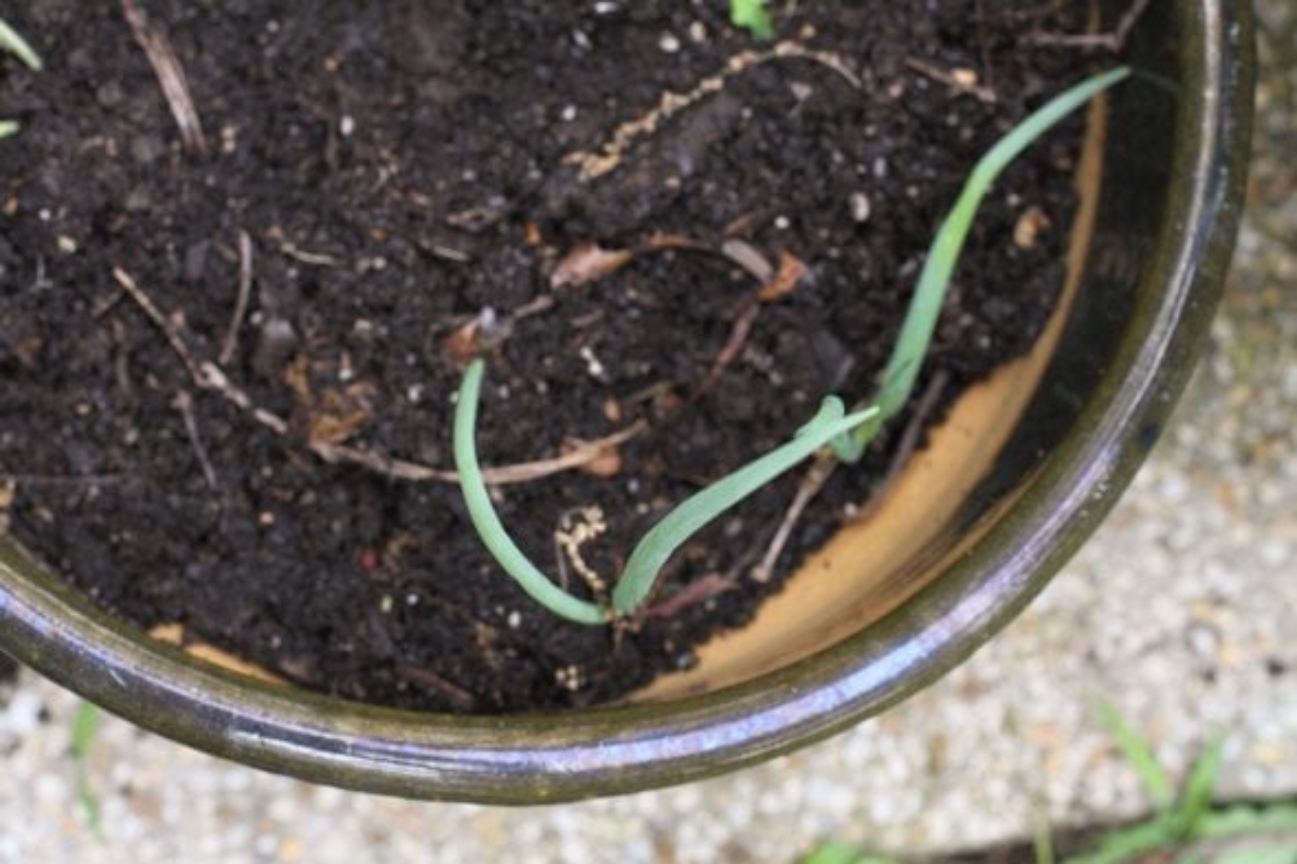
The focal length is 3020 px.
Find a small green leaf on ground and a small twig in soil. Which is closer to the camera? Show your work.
Small green leaf on ground: at (84, 761), depth ≈ 68.4 cm
Small twig in soil: at (355, 453), depth ≈ 59.7 cm
Comparison: 59.7 < 68.4
Closer to the camera: small twig in soil
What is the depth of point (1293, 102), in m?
0.705
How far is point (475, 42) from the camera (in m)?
0.605
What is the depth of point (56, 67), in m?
0.599
